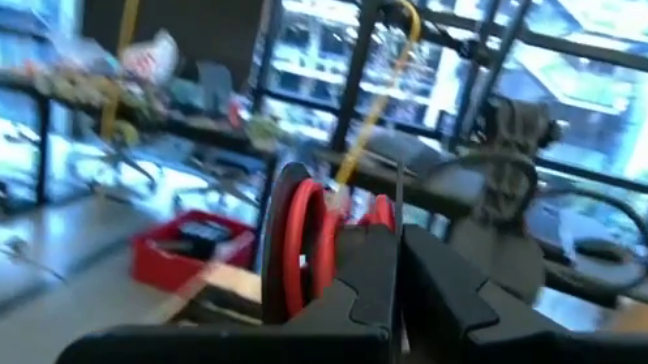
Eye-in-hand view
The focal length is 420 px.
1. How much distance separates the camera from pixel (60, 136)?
Around 3.45 metres.
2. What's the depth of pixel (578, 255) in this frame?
Around 0.90 metres.
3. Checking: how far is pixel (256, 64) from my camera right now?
Around 3.18 metres.
